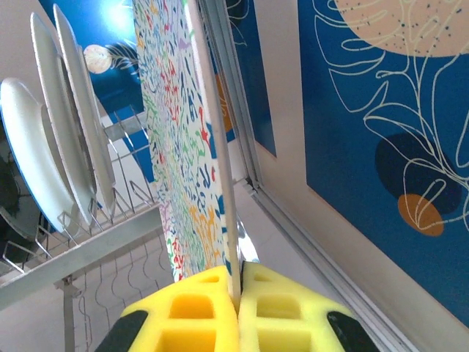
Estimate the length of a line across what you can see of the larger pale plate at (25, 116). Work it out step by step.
Real size ≈ 17.4 cm
Edge pixels: (12, 78), (61, 232)
Size in the image = √((61 - 12)² + (232 - 78)²) = 162 px
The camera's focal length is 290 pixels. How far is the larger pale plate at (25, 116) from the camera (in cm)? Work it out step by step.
Distance = focal length · real size / size in the image = 290 · 17.4 / 162 = 31.1 cm
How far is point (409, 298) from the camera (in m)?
0.463
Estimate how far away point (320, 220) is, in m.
0.627
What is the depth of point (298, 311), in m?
0.069
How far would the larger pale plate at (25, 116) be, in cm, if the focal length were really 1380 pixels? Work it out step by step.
Distance = focal length · real size / size in the image = 1380 · 17.4 / 162 = 148.2 cm
